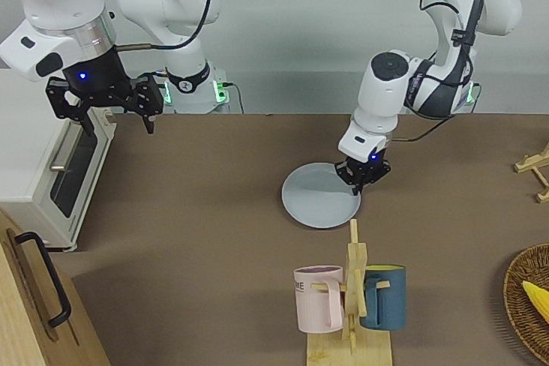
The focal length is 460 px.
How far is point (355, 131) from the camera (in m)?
0.912
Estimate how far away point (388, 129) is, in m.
0.900
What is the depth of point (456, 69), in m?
0.868
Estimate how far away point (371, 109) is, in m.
0.860
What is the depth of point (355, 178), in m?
1.035
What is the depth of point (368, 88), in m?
0.838
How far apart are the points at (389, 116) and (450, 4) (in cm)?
23.4
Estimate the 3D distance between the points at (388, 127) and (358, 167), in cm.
14.2
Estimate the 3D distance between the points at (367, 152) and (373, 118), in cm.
6.7
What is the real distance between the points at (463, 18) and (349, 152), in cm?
32.3
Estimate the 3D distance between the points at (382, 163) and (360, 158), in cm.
14.8
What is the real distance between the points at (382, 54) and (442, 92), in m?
0.135
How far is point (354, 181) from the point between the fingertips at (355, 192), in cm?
5.6
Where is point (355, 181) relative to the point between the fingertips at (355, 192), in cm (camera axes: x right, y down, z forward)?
-0.5, -2.3, -5.1
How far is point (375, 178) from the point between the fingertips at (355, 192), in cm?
7.0
